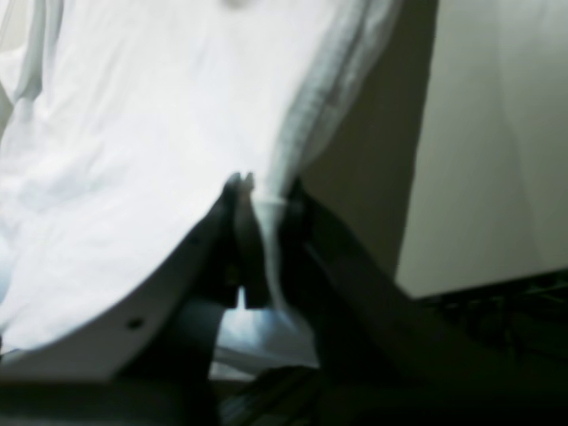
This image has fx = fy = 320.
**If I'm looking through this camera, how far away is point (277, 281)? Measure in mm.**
100 mm.

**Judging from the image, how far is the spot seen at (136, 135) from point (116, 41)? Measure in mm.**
86 mm.

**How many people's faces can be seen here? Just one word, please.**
Zero

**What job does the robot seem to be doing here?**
Handling a piece of cloth

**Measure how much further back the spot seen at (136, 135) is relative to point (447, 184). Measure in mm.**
107 mm.

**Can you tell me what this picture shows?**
A blurry close-up shows a dark gripper at the bottom against a rumpled white cloth, with a plain pale surface on the right.

